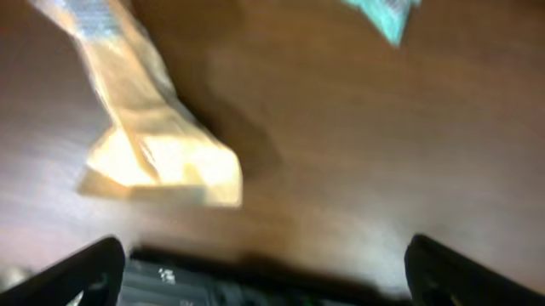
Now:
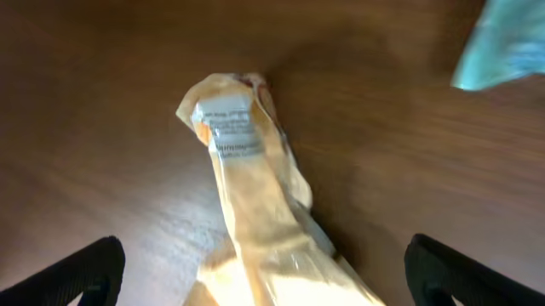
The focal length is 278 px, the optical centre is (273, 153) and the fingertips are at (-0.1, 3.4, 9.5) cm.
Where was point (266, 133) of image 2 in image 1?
[123, 18]
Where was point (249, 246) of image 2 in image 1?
[123, 111]
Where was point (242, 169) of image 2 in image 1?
[105, 46]
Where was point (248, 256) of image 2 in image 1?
[123, 121]
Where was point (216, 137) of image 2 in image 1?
[77, 19]
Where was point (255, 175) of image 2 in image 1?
[118, 52]
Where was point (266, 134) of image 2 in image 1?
[124, 20]
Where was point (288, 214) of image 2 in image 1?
[153, 90]
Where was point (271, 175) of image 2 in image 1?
[133, 55]
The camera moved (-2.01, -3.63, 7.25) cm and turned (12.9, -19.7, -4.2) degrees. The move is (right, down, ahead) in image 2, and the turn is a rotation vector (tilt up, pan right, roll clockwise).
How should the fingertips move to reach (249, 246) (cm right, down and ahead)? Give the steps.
Same point in image 1: (123, 111)
Lens distortion: small
Corrected for the turn = (123, 111) rotated by (-12.9, 19.7, 4.2) degrees = (233, 169)
Parallax in y = 169 - 246 = -77 px
Pixels from centre = 169 - 153 = 16 px
Depth = (focal length * move down - pixels from centre * move ahead) / parallax = (278 * (-3.63) - 16 * 7.25) / (-77) = (-1009.14 - 116) / (-77) = -1125.14 / (-77) = 14.6 cm
Right of the camera = (x - centre x) * depth / focal length = (249 - 273) * 14.6 / 278 = -1.3 cm
Down from the camera = (y - centre y) * depth / focal length = (246 - 153) * 14.6 / 278 = 4.9 cm
From the fingertips = (right, down, depth) - fingertips = (-1.3, 4.9, 14.6) - (-0.1, 3.4, 9.5) = (-1.2, 1.5, 5.1) cm
Between the fingers? no
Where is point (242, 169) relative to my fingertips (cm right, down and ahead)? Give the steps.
Same point in image 1: (105, 46)
Lens distortion: small
Corrected for the turn = (105, 46) rotated by (-12.9, 19.7, 4.2) degrees = (227, 115)
Parallax in y = 115 - 169 = -54 px
Pixels from centre = 115 - 153 = -38 px
Depth = (focal length * move down - pixels from centre * move ahead) / parallax = (278 * (-3.63) - (-38) * 7.25) / (-54) = (-1009.14 - (-275.5)) / (-54) = -733.64 / (-54) = 13.6 cm
Right of the camera = (x - centre x) * depth / focal length = (242 - 273) * 13.6 / 278 = -1.5 cm
Down from the camera = (y - centre y) * depth / focal length = (169 - 153) * 13.6 / 278 = 0.8 cm
From the fingertips = (right, down, depth) - fingertips = (-1.5, 0.8, 13.6) - (-0.1, 3.4, 9.5) = (-1.4, -2.6, 4.1) cm
Between the fingers? no
